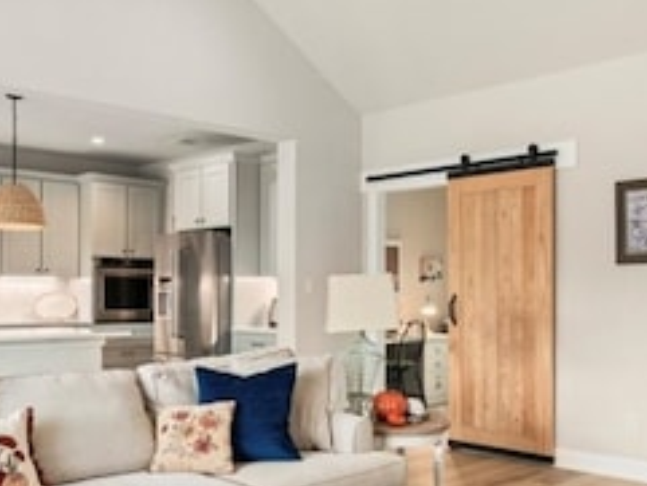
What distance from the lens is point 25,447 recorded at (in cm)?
279

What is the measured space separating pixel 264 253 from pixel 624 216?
10.4 ft

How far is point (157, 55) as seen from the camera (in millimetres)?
5086

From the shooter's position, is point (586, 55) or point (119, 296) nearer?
point (586, 55)

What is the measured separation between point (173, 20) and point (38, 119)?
1.76m

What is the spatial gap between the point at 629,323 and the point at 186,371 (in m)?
2.83

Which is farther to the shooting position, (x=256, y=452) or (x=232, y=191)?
(x=232, y=191)

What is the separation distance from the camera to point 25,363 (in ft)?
15.4

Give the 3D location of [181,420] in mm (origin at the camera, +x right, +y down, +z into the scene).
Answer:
(-571, 729, 3179)

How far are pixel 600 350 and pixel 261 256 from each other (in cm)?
310

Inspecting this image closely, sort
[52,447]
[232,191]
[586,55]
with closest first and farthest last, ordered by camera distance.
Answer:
[52,447], [586,55], [232,191]

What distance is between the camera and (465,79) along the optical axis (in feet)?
18.6

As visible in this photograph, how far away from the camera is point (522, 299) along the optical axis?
5.33 metres

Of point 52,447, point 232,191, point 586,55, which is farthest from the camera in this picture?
point 232,191

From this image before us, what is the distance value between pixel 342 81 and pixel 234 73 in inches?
38.7

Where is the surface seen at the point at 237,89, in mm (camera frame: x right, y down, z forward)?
(-574, -1029, 5546)

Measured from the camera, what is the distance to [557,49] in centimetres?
507

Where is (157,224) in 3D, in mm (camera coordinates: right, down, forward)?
(-1657, -160, 8072)

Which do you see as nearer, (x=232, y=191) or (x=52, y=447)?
(x=52, y=447)

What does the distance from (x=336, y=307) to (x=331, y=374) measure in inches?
17.3

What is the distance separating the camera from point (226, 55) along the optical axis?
5.48 m

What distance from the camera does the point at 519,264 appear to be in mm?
5361

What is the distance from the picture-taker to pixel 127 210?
25.9 ft
